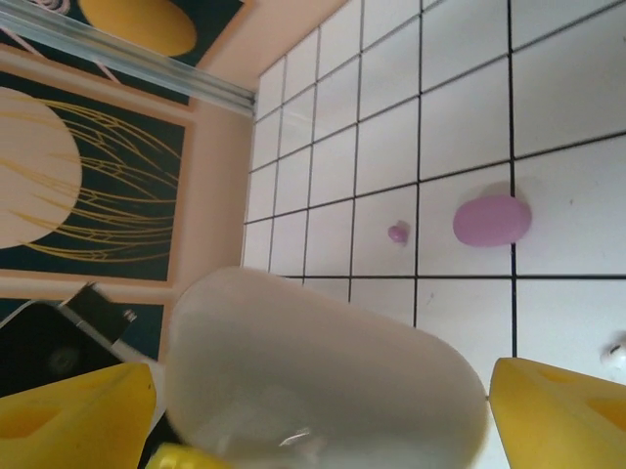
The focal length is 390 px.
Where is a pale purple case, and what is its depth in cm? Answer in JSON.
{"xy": [492, 220], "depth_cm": 31.1}
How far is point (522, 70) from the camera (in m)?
0.331
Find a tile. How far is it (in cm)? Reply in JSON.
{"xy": [464, 112], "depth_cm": 37.4}
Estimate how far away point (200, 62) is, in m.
0.736
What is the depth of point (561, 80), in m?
0.303
